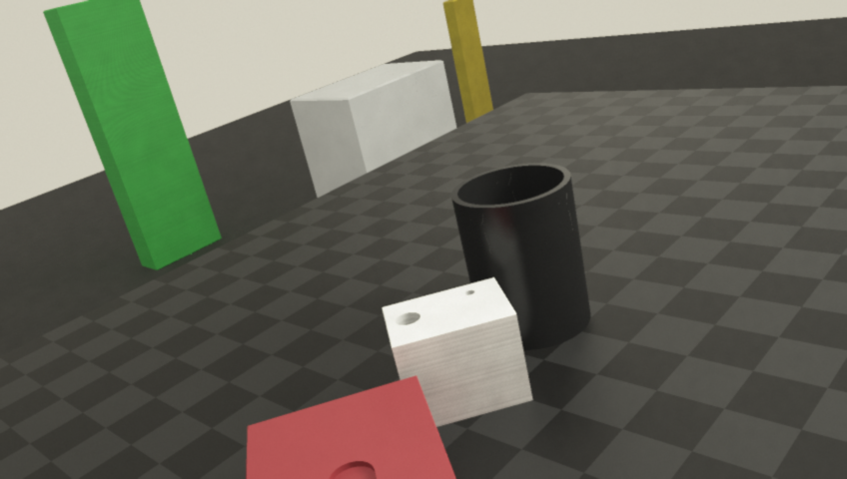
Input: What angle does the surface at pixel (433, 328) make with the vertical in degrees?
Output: 90°
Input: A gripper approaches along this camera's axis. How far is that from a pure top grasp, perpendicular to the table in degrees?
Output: 68°
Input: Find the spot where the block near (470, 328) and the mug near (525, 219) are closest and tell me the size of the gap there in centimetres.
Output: 1 cm
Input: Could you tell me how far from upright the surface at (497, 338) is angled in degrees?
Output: 0°
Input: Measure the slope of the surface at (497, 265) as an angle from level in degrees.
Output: 90°
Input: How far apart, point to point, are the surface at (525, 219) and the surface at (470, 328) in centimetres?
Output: 8 cm
